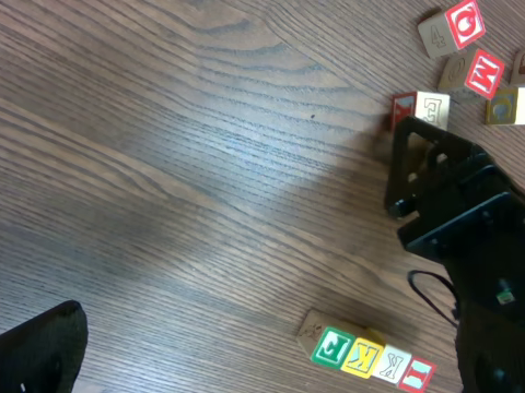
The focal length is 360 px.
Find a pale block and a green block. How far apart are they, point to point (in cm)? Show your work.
Pale block: at (517, 105), depth ≈ 29.1 cm
Green block: at (335, 344), depth ≈ 27.1 cm
Offset across the image ≈ 24.5 cm
Depth offset = 29.1 - 27.1 = 2.0 cm
Straight-line distance = √(offset across the image² + depth offset²) = √(24.5² + 2.0²) = 24.6 cm
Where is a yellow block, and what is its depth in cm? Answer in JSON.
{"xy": [364, 356], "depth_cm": 28.1}
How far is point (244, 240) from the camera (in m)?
0.270
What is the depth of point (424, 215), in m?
0.208
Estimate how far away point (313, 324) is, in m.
0.284
